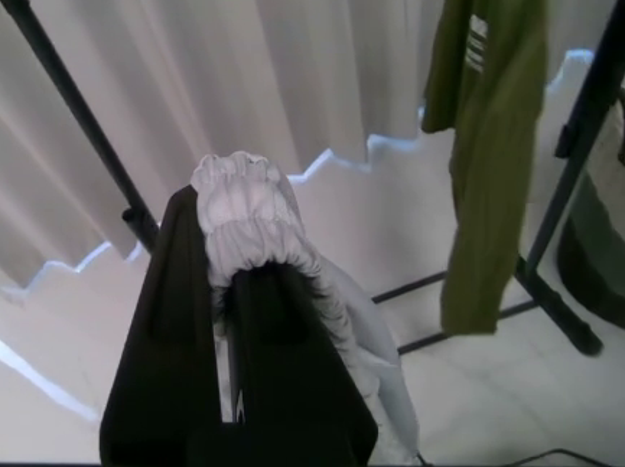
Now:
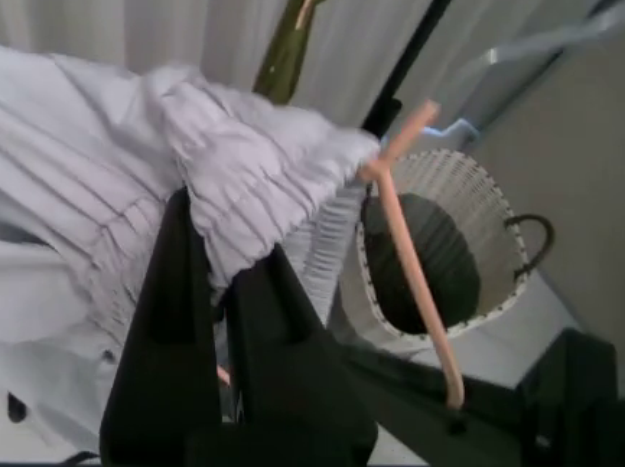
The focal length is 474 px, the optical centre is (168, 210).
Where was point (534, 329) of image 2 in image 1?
out of view
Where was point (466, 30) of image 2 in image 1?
out of view
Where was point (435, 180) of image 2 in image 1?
out of view
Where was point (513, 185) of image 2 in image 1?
out of view
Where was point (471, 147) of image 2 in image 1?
out of view
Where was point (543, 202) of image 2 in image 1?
out of view
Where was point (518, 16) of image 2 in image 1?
out of view
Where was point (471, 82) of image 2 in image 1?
out of view
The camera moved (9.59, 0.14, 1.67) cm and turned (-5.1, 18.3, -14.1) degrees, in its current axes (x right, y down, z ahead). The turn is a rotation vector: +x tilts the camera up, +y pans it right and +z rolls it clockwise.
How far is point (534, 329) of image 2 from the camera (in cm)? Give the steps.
Same point in image 1: out of view, so can't triangulate
Depth by eye ≈ 137.0 cm
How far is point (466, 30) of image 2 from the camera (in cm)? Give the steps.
Same point in image 1: out of view, so can't triangulate
Depth by eye ≈ 145.6 cm
